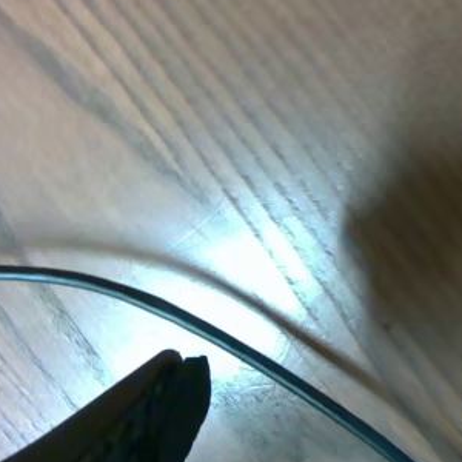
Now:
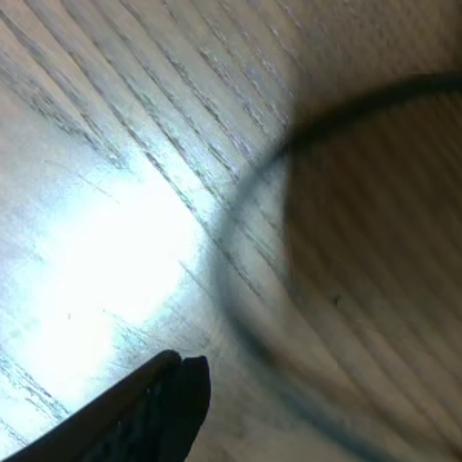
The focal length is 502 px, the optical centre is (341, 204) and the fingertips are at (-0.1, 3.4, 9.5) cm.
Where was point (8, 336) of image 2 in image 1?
[105, 348]
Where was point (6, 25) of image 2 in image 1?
[124, 89]
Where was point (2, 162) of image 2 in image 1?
[113, 196]
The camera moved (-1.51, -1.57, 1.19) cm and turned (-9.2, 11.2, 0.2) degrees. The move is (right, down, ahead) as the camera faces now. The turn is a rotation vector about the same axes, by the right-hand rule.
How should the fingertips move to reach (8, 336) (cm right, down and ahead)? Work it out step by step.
In image 1: (105, 348)
Lens distortion: small
Without the rotation = (105, 348) rotated by (9.2, -11.2, -0.2) degrees = (-17, 277)
Shift in y = 277 - 336 = -59 px
Pixels from centre = 277 - 204 = 73 px
Depth = (focal length · move down - pixels from centre · move ahead) / shift = (502 · (-1.57) - 73 · 1.19) / (-59) = (-788.14 - 86.87) / (-59) = -875.01 / (-59) = 14.8 cm
Right of the camera = (x - centre x) · depth / focal length = (8 - 341) · 14.8 / 502 = -9.8 cm
Down from the camera = (y - centre y) · depth / focal length = (336 - 204) · 14.8 / 502 = 3.9 cm
Offset = (right, down, depth) - fingertips = (-9.8, 3.9, 14.8) - (-0.1, 3.4, 9.5) = (-9.7, 0.5, 5.3) cm
Between the fingers? no
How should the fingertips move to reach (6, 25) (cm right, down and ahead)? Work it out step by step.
In image 1: (124, 89)
Lens distortion: small
Without the rotation = (124, 89) rotated by (9.2, -11.2, -0.2) degrees = (-23, -19)
Shift in y = -19 - 25 = -44 px
Pixels from centre = -19 - 204 = -223 px
Depth = (focal length · move down - pixels from centre · move ahead) / shift = (502 · (-1.57) - (-223) · 1.19) / (-44) = (-788.14 - (-265.37)) / (-44) = -522.77 / (-44) = 11.9 cm
Right of the camera = (x - centre x) · depth / focal length = (6 - 341) · 11.9 / 502 = -7.9 cm
Down from the camera = (y - centre y) · depth / focal length = (25 - 204) · 11.9 / 502 = -4.2 cm
Offset = (right, down, depth) - fingertips = (-7.9, -4.2, 11.9) - (-0.1, 3.4, 9.5) = (-7.8, -7.6, 2.4) cm
Between the fingers? no
